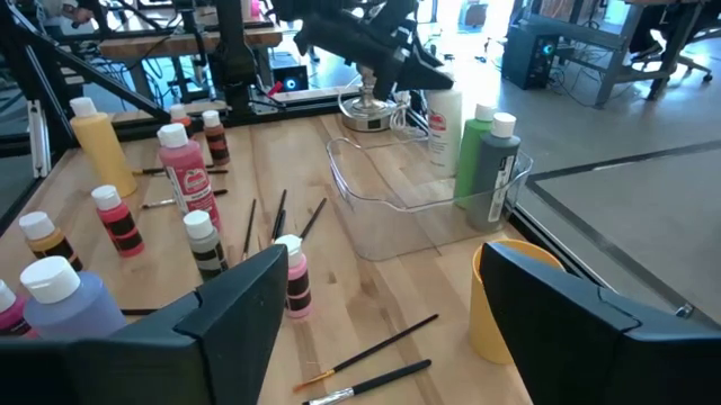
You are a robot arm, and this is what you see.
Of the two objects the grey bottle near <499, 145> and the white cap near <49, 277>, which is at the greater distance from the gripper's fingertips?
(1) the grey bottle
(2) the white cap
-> (1)
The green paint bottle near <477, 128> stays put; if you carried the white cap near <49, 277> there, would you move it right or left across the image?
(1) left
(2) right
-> (2)
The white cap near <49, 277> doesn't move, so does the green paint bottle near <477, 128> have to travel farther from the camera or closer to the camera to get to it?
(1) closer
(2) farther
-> (1)
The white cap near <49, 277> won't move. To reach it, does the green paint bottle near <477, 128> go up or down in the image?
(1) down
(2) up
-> (1)
